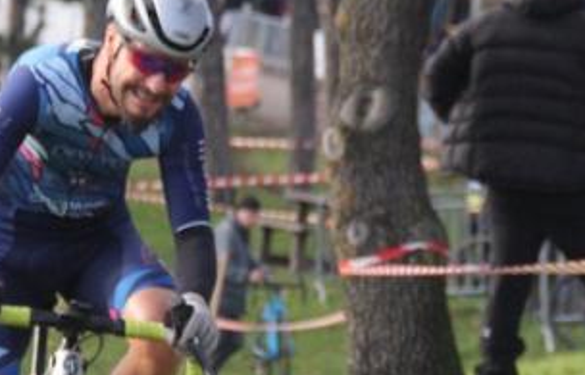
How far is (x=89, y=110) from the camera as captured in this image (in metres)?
7.51

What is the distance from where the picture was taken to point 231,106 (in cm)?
5361

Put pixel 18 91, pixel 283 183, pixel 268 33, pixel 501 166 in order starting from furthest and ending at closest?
pixel 268 33 > pixel 283 183 > pixel 501 166 > pixel 18 91

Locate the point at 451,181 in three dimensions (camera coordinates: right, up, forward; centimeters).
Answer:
(235, 9, 3953)

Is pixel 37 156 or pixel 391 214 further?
pixel 391 214

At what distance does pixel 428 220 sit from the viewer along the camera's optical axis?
13.1 metres

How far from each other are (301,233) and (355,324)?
47.4ft

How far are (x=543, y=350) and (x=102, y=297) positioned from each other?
1529cm

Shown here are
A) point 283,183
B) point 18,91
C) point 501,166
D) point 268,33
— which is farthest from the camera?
point 268,33

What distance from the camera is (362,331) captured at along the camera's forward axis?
12959mm

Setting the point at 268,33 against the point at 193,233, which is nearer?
the point at 193,233

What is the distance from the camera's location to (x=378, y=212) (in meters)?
13.0

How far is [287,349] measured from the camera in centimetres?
2293

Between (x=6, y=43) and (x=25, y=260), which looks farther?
(x=6, y=43)

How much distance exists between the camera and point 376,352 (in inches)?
508

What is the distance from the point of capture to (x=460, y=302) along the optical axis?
28.2 metres

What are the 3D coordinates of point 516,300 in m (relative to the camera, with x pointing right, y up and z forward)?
(1.11, -0.56, 13.25)

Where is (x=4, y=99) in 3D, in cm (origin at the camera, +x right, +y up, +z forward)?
(-80, 24, 741)

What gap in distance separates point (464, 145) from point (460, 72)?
36 cm

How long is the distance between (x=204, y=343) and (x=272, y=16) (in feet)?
185

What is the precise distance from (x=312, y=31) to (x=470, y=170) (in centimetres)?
2805

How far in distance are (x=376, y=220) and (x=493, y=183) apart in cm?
60

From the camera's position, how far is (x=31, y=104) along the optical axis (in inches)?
292
